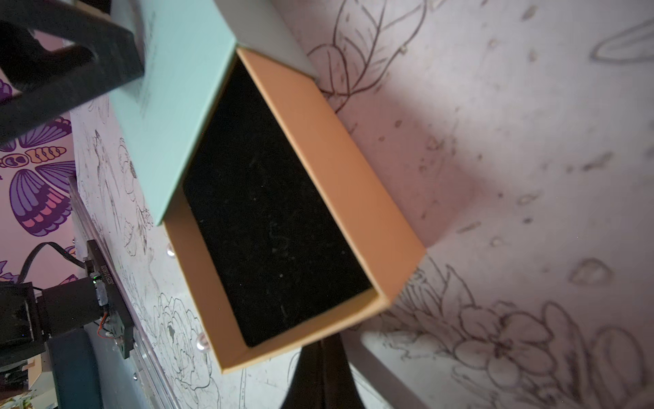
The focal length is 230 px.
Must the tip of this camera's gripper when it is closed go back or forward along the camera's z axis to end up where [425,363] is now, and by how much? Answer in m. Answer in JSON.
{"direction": "back", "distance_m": 0.020}

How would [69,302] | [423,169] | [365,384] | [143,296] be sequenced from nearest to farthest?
[423,169] → [365,384] → [143,296] → [69,302]

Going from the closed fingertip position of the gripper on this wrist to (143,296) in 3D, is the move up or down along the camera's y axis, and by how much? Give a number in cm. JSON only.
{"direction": "down", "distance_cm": 5.3}

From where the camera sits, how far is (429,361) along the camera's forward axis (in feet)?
0.24

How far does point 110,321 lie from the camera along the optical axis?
35.4cm

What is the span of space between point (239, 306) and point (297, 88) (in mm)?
91

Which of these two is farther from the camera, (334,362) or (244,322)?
(244,322)

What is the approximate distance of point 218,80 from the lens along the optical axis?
2.56 inches

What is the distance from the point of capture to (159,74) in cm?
8.6

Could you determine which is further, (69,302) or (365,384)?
(69,302)

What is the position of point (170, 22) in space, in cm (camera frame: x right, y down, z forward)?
(-5.0, -5.5, 7.6)

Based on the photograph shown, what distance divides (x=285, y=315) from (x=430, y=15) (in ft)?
0.34

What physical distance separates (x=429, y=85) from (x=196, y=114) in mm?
71

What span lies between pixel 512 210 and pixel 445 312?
1.31 inches

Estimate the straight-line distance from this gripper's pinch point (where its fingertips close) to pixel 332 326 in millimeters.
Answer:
42

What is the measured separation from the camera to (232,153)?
0.291ft

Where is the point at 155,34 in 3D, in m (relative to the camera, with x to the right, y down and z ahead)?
(-0.061, -0.056, 0.084)

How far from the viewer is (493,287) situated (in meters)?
0.06

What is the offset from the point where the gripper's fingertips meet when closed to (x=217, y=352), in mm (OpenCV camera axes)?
(-46, 11, 5)

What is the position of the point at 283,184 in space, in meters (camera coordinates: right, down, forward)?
(-0.013, -0.005, 0.080)

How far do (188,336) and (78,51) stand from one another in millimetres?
197

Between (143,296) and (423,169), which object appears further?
(143,296)

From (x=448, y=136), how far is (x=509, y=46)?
22 millimetres

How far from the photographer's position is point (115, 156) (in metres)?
0.27

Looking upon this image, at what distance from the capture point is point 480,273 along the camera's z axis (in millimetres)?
63

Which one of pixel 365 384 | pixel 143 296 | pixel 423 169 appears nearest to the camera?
pixel 423 169

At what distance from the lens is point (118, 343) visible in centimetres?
32.6
